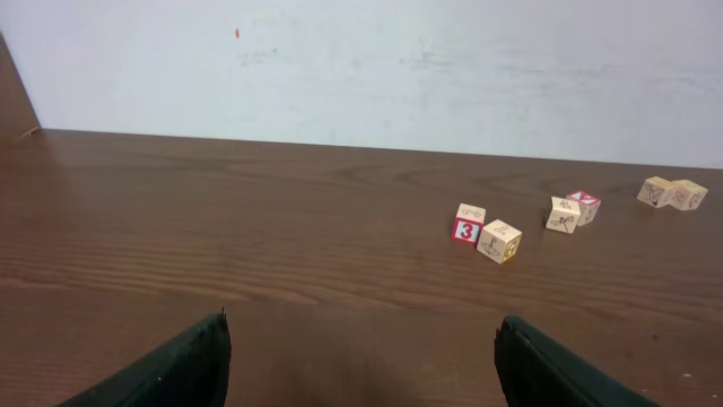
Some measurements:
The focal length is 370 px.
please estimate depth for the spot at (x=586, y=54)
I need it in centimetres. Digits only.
52.9
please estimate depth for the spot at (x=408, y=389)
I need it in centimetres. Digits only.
26.0
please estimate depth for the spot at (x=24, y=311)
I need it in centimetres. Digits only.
30.1
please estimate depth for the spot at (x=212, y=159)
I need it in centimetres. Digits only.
55.5
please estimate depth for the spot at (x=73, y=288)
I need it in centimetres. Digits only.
32.4
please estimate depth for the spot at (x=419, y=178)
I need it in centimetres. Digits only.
53.5
